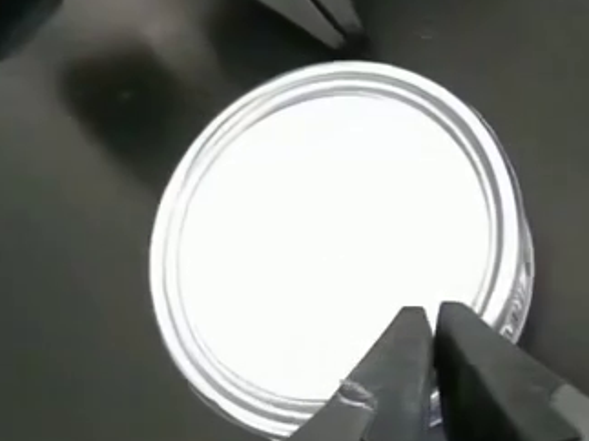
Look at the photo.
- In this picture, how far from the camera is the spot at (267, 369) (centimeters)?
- 11.4cm from the camera.
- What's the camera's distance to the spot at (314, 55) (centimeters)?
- The spot at (314, 55) sits about 16.8cm away.
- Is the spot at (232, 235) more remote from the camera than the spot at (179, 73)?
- no
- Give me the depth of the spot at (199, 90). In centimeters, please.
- Looks like 18.0cm.
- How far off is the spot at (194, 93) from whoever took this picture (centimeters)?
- That's 18.1cm.
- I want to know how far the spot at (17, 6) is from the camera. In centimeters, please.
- The depth is 19.4cm.
